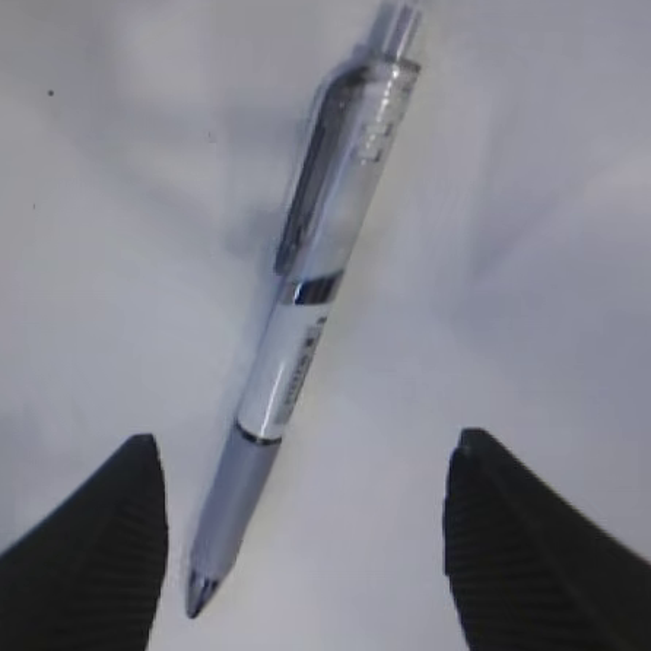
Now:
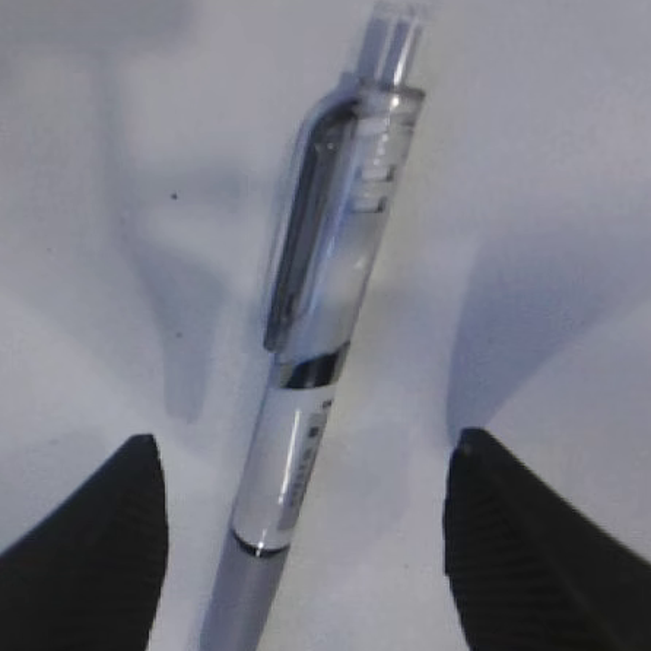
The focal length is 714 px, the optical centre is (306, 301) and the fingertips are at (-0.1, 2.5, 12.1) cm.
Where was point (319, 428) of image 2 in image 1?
[314, 339]
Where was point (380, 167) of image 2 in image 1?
[380, 123]
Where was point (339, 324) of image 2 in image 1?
[337, 253]
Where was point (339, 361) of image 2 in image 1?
[335, 285]
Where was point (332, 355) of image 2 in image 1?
[329, 279]
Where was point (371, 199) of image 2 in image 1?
[371, 150]
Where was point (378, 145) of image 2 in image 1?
[380, 105]
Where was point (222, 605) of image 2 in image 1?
[223, 485]
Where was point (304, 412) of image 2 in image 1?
[302, 325]
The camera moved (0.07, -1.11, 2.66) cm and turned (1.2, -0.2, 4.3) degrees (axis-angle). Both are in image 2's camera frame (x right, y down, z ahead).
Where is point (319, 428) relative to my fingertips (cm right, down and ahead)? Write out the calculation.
Match in image 1: (314, 339)
Lens distortion: small
With the camera's turn undone = (314, 339) rotated by (-1.2, 0.2, -4.3) degrees = (320, 353)
Shift in y = 353 − 428 = -75 px
Pixels from centre = 353 − 301 = 52 px
Depth = (focal length × move down − pixels from centre × move ahead) ÷ shift = (714 × (-1.11) − 52 × 2.66) ÷ (-75) = (-792.54 − 138.32) ÷ (-75) = -930.86 ÷ (-75) = 12.4 cm
Right of the camera = (x − centre x) × depth ÷ focal length = (319 − 306) × 12.4 ÷ 714 = 0.2 cm
Down from the camera = (y − centre y) × depth ÷ focal length = (428 − 301) × 12.4 ÷ 714 = 2.2 cm
Offset = (right, down, depth) − fingertips = (0.2, 2.2, 12.4) − (-0.1, 2.5, 12.1) = (0.3, -0.3, 0.3) cm
Between the fingers? yes
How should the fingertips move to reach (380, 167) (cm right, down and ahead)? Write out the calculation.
Match in image 1: (380, 123)
Lens distortion: small
With the camera's turn undone = (380, 123) rotated by (-1.2, 0.2, -4.3) degrees = (369, 134)
Shift in y = 134 − 167 = -33 px
Pixels from centre = 134 − 301 = -167 px
Depth = (focal length × move down − pixels from centre × move ahead) ÷ shift = (714 × (-1.11) − (-167) × 2.66) ÷ (-33) = (-792.54 − (-444.22)) ÷ (-33) = -348.32 ÷ (-33) = 10.6 cm
Right of the camera = (x − centre x) × depth ÷ focal length = (380 − 306) × 10.6 ÷ 714 = 1.1 cm
Down from the camera = (y − centre y) × depth ÷ focal length = (167 − 301) × 10.6 ÷ 714 = -2.0 cm
Offset = (right, down, depth) − fingertips = (1.1, -2.0, 10.6) − (-0.1, 2.5, 12.1) = (1.2, -4.5, -1.5) cm
Between the fingers? no
